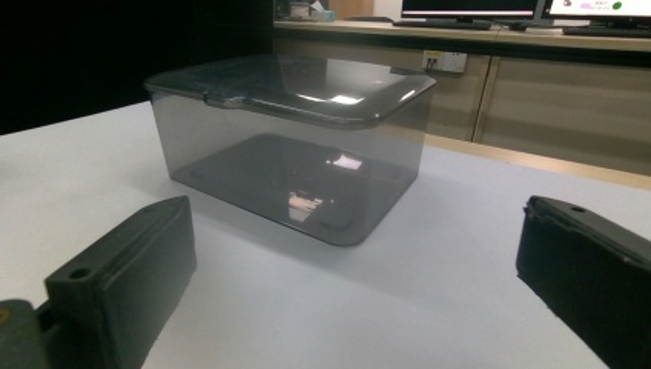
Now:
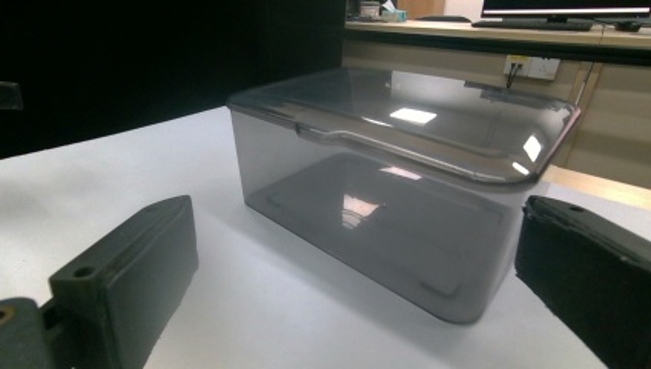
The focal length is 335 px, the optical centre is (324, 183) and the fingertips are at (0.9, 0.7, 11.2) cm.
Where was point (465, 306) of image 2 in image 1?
[353, 233]
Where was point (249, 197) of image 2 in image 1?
[174, 173]
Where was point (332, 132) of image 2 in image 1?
[233, 98]
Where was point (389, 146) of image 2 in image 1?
[279, 106]
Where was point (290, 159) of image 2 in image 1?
[210, 132]
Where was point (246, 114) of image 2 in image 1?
[162, 92]
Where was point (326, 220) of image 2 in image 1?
[246, 185]
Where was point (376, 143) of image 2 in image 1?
[269, 104]
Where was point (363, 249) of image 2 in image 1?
[277, 205]
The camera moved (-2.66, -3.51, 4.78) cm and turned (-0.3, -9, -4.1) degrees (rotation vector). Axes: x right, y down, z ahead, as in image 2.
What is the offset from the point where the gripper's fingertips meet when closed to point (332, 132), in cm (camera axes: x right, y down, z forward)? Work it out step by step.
Match in image 1: (233, 98)
Lens distortion: small
Corrected for the turn = (233, 98) rotated by (0.3, 9, 4.1) degrees = (294, 94)
Parallax in x = 294 − 332 = -38 px
Pixels from centre = 294 − 324 = -30 px
Depth = (focal length × move right − pixels from centre × move ahead) ÷ parallax = (335 × (-2.66) − (-30) × 4.78) ÷ (-38) = (-891.1 − (-143.4)) ÷ (-38) = -747.7 ÷ (-38) = 19.7 cm
Right of the camera = (x − centre x) × depth ÷ focal length = (332 − 324) × 19.7 ÷ 335 = 0.5 cm
Down from the camera = (y − centre y) × depth ÷ focal length = (132 − 183) × 19.7 ÷ 335 = -3.0 cm
From the fingertips = (right, down, depth) − fingertips = (0.5, -3.0, 19.7) − (0.9, 0.7, 11.2) = (-0.4, -3.7, 8.5) cm
Would the fingertips close on that exact spot? no
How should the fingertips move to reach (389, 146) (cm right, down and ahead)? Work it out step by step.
Match in image 1: (279, 106)
Lens distortion: small
Corrected for the turn = (279, 106) rotated by (0.3, 9, 4.1) degrees = (337, 104)
Parallax in x = 337 − 389 = -52 px
Pixels from centre = 337 − 324 = 13 px
Depth = (focal length × move right − pixels from centre × move ahead) ÷ parallax = (335 × (-2.66) − 13 × 4.78) ÷ (-52) = (-891.1 − 62.14) ÷ (-52) = -953.24 ÷ (-52) = 18.3 cm
Right of the camera = (x − centre x) × depth ÷ focal length = (389 − 324) × 18.3 ÷ 335 = 3.6 cm
Down from the camera = (y − centre y) × depth ÷ focal length = (146 − 183) × 18.3 ÷ 335 = -2.0 cm
From the fingertips = (right, down, depth) − fingertips = (3.6, -2.0, 18.3) − (0.9, 0.7, 11.2) = (2.7, -2.7, 7.1) cm
Would the fingertips close on that exact spot? no
